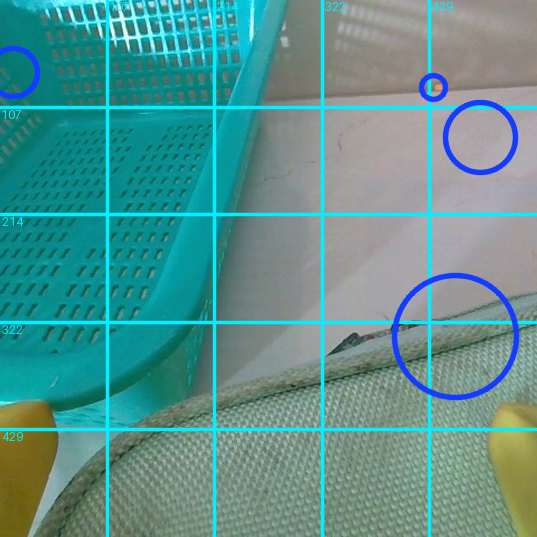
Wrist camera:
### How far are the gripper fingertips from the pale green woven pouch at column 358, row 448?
About 19 mm

